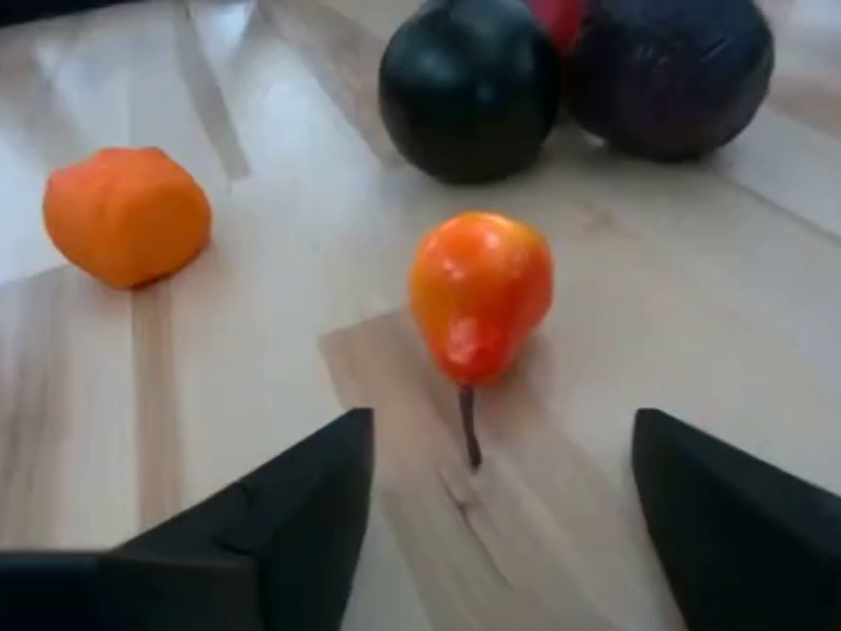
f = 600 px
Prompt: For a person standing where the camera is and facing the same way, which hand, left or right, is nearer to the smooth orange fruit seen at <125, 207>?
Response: left

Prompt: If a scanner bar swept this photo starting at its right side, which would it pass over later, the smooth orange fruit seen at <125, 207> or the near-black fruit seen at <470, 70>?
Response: the smooth orange fruit

